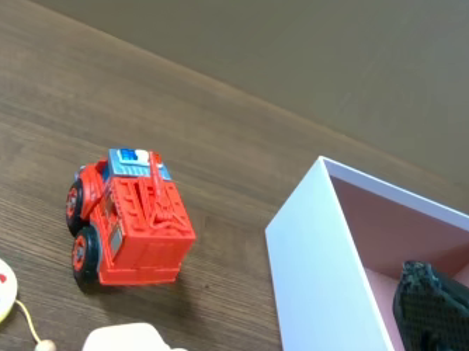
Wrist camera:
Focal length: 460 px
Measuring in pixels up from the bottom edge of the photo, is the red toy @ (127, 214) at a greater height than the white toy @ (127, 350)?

yes

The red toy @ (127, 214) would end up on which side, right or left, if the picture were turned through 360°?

left

